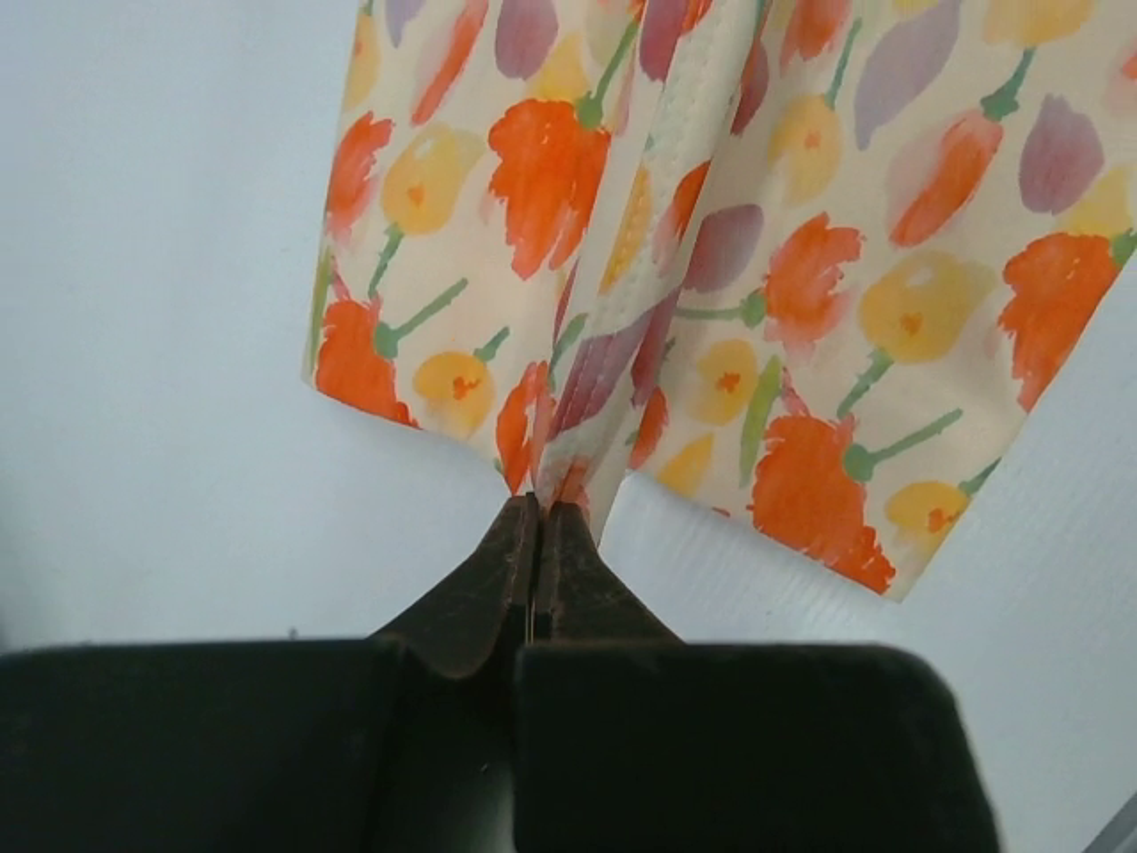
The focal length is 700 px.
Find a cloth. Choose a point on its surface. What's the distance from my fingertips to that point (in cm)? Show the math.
Where the fingertips would meet: at (546, 512), depth ≈ 14.9 cm
Cloth: at (775, 256), depth ≈ 20.3 cm
Forward = object depth - fingertip depth = 20.3 - 14.9 = 5.4 cm
Right of the fingertips ≈ 6.5 cm
Down from the fingertips ≈ -6.9 cm
Straight-line distance = sqrt(forward^2 + right^2 + down^2) = sqrt(5.4^2 + 6.5^2 + (-6.9)^2) = 10.9 cm
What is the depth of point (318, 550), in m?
0.274
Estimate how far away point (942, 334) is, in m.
0.198
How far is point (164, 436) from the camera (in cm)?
28.2
